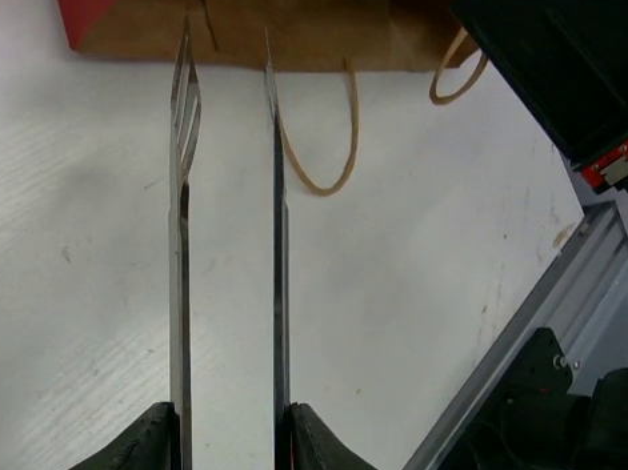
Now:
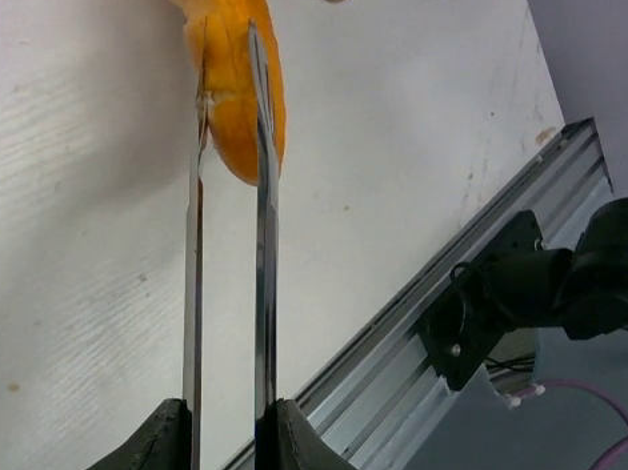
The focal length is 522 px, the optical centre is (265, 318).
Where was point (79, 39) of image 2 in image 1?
[94, 329]
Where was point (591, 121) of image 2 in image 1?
[612, 204]
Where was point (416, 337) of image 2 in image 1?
out of view
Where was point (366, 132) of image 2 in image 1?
[374, 308]
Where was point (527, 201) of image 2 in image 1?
[545, 313]
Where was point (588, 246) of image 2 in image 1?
[601, 421]
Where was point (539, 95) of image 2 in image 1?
[554, 196]
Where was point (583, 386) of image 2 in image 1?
out of view
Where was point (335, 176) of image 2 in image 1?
[345, 364]
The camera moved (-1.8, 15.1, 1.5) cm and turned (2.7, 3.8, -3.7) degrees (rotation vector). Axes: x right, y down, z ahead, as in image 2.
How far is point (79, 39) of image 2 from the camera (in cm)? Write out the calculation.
Match in image 1: (94, 329)
Lens distortion: small
Without the rotation = (94, 329) rotated by (-2.7, -3.8, 3.7) degrees = (53, 342)
Shift in y = 342 - 39 = 303 px
Pixels from centre = 342 - 318 = 24 px
Depth = (focal length * move down - pixels from centre * move ahead) / shift = (522 * 15.1 - 24 * 1.5) / 303 = (7882.2 - 36) / 303 = 7846.2 / 303 = 25.9 cm
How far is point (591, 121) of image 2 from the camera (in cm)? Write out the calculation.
Match in image 1: (612, 204)
Lens distortion: small
Without the rotation = (612, 204) rotated by (-2.7, -3.8, 3.7) degrees = (567, 254)
Shift in y = 254 - 121 = 133 px
Pixels from centre = 254 - 318 = -64 px
Depth = (focal length * move down - pixels from centre * move ahead) / shift = (522 * 15.1 - (-64) * 1.5) / 133 = (7882.2 - (-96)) / 133 = 7978.2 / 133 = 60.0 cm
